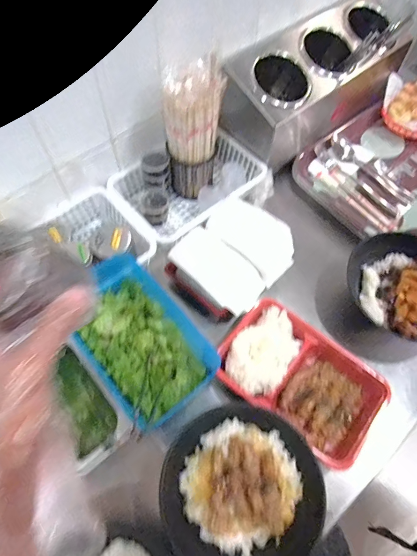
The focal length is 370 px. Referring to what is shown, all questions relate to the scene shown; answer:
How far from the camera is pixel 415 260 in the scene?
1.925 feet

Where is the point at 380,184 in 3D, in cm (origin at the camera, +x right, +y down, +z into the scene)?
(32.7, -17.8, 69.8)

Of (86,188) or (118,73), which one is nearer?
(118,73)

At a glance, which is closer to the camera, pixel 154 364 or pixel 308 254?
pixel 154 364

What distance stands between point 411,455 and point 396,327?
106.2 cm

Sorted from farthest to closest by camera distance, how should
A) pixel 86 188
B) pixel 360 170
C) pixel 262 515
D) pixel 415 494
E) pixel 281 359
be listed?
pixel 415 494 > pixel 360 170 > pixel 86 188 > pixel 281 359 > pixel 262 515

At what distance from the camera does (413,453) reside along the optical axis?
1.305m

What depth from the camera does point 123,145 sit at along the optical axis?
605mm

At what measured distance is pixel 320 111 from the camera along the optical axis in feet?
2.294

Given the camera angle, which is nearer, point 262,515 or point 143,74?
point 262,515

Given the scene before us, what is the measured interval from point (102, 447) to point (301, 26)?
77.2cm

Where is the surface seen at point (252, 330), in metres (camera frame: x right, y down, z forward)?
(0.064, 0.076, 0.533)

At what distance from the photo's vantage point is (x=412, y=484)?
1.287 meters

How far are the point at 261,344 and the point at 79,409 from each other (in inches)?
10.35

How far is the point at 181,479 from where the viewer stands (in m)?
0.439

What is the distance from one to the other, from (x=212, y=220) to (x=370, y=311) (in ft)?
0.903

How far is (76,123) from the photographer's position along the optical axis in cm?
53.1

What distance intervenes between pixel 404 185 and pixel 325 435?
19.00 inches

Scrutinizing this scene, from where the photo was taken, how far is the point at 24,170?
1.724 feet

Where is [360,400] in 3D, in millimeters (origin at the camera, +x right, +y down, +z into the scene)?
(212, 170, 514)

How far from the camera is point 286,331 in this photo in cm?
53.5

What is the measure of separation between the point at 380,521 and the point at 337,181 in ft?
1.931

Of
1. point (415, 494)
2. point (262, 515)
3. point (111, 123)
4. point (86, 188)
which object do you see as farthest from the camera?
point (415, 494)
